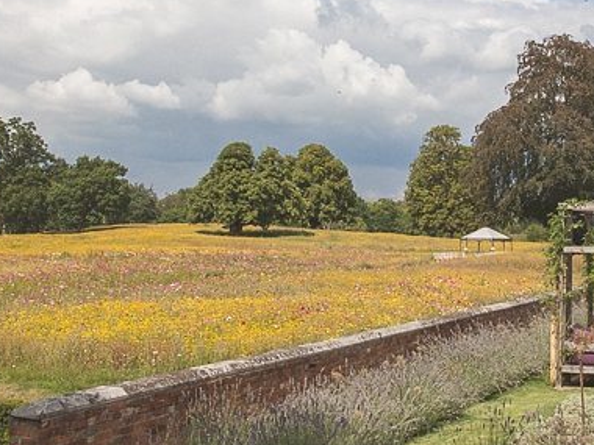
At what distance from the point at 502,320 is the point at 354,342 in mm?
6382

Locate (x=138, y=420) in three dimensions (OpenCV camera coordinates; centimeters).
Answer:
(-132, 168, 836)

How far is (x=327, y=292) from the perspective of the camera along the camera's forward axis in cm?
2109

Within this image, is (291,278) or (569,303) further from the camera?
(291,278)

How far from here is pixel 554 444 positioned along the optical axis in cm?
807

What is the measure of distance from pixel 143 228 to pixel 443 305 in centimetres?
5203

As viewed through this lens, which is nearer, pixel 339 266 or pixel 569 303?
pixel 569 303

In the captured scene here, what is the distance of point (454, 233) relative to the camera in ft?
255

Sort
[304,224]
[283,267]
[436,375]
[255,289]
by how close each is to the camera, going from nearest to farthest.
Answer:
[436,375] < [255,289] < [283,267] < [304,224]

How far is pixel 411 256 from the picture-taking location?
1640 inches

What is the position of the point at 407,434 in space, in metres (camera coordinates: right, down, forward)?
(1.16, 2.19, 9.69)

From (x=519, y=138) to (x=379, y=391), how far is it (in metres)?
38.0

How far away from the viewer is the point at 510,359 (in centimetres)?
1401

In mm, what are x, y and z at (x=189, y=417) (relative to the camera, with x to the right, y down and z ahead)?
(-942, 1765, 8826)

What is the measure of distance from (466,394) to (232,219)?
57.7 meters

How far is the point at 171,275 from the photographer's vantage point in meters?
27.5

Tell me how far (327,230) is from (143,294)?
55359 millimetres

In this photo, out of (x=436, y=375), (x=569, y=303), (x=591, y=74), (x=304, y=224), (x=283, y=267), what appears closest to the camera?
(x=436, y=375)

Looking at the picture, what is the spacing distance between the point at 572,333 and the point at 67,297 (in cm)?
1220

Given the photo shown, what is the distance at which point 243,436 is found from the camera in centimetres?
848

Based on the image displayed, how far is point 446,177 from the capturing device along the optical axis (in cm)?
7810

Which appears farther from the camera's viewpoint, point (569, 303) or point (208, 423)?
point (569, 303)

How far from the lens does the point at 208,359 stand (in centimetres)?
1243
